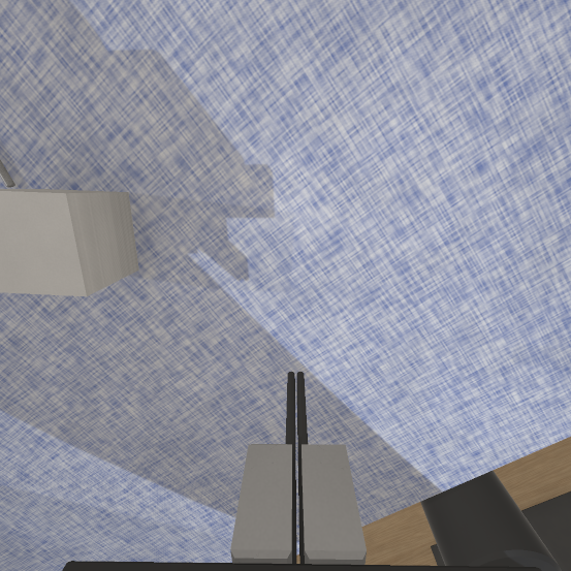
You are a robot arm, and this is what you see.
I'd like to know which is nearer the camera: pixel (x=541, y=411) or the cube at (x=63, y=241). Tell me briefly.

Should be the cube at (x=63, y=241).

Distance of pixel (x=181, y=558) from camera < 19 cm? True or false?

False

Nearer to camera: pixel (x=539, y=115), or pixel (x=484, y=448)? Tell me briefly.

The nearer one is pixel (x=539, y=115).

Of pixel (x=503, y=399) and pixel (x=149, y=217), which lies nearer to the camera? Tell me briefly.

Pixel (x=149, y=217) is nearer.

